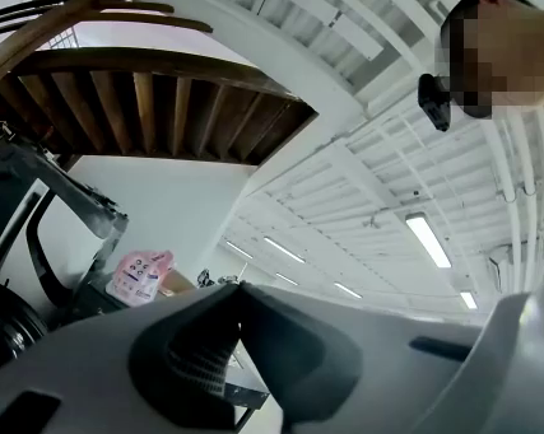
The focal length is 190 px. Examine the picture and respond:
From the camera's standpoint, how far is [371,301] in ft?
17.510

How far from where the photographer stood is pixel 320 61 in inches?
40.15

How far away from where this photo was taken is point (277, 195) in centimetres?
310.3

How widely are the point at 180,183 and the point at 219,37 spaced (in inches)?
58.30

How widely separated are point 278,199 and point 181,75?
2.500m

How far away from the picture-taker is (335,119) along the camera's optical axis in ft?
4.102

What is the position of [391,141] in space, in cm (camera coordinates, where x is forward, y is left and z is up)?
(126.5, -88.5, 51.3)

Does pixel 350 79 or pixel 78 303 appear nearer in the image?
pixel 78 303

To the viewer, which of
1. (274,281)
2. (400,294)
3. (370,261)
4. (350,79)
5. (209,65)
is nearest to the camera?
(209,65)

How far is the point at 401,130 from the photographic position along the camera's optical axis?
122.1 centimetres

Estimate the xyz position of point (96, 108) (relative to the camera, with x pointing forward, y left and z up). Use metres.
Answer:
(0.997, 1.391, 0.858)

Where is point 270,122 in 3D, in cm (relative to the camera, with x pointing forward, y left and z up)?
(152.5, -0.9, 79.7)

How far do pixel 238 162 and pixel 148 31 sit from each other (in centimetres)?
160.8

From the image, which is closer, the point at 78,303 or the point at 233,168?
the point at 78,303

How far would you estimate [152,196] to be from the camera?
176.6 cm

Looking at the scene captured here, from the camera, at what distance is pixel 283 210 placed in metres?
3.339

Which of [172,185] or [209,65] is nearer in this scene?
[209,65]

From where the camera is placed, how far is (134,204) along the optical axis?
166.5 cm

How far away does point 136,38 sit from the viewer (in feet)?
2.424

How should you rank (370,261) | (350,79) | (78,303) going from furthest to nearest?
(370,261) > (350,79) > (78,303)

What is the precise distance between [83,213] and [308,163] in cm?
172.9

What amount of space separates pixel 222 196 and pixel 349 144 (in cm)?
145.8

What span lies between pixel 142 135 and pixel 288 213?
2.555 meters
